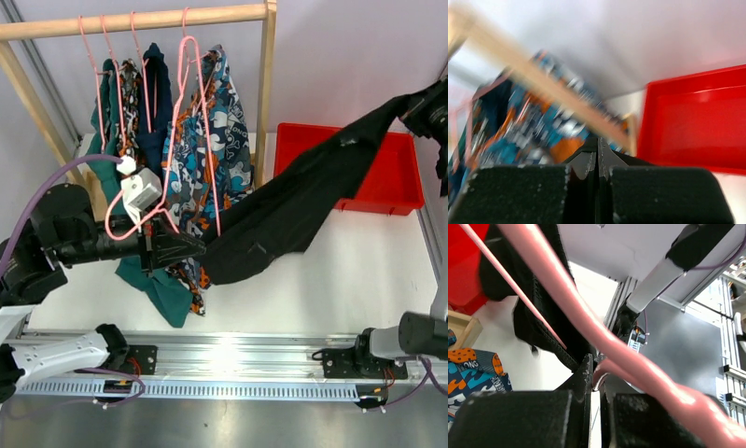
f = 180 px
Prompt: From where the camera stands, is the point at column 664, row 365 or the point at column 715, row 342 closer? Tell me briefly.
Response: Looks like the point at column 664, row 365.

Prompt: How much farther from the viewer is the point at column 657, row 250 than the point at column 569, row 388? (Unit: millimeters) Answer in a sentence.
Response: It's 646 mm deeper.

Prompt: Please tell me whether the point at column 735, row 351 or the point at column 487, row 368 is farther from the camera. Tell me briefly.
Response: The point at column 735, row 351.

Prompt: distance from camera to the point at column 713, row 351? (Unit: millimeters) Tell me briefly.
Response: Depth: 776 mm.

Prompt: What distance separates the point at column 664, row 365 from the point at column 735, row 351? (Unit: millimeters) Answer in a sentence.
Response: That's roughly 404 mm.

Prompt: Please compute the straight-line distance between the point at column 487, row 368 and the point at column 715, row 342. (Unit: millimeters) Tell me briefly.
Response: Somewhere around 882 mm.

